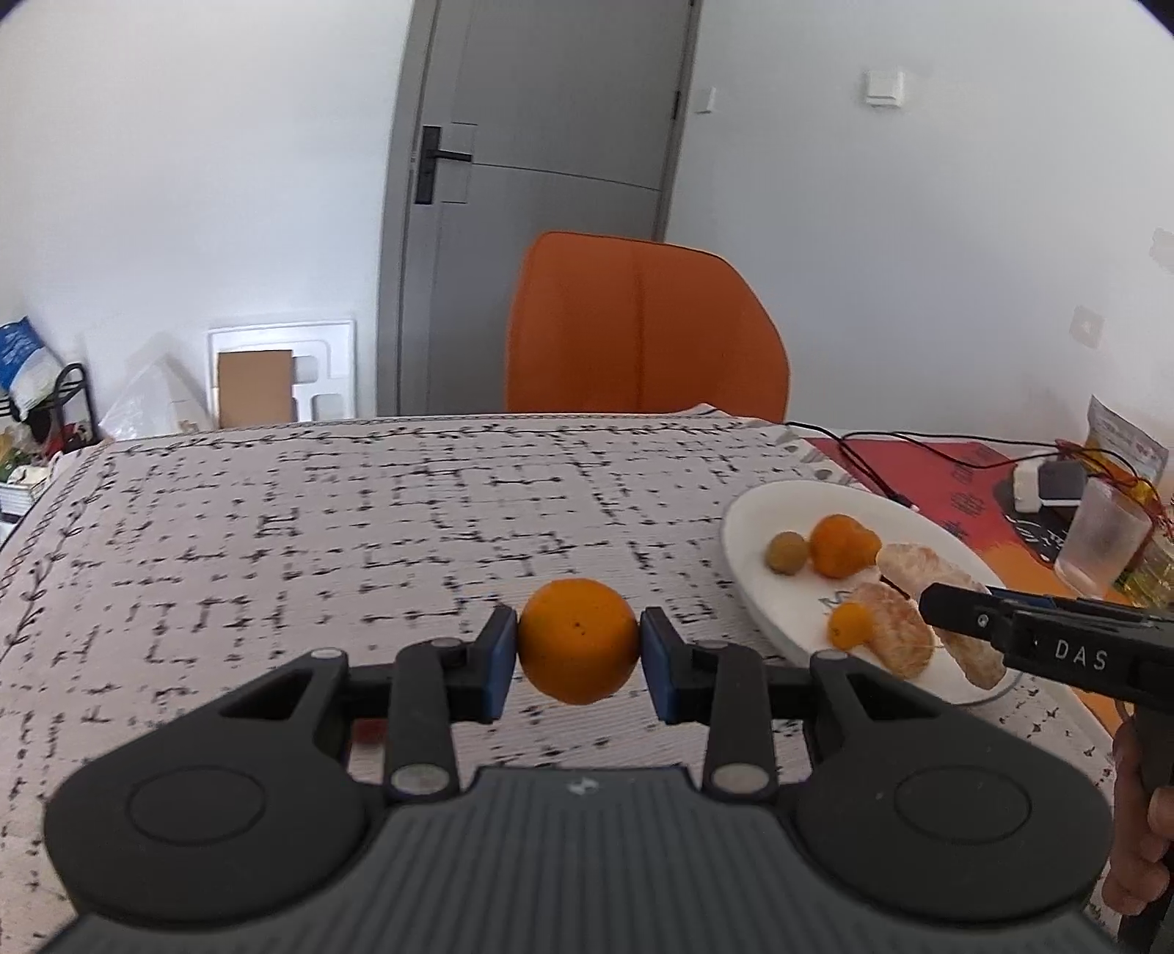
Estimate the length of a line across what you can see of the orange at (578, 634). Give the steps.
Physical size ≈ 3.3 cm
Edges: (578, 578), (578, 704)
Size in the image = 704 − 578 = 126 px
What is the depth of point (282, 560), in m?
0.269
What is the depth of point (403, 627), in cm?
24.2
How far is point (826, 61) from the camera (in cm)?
89.1
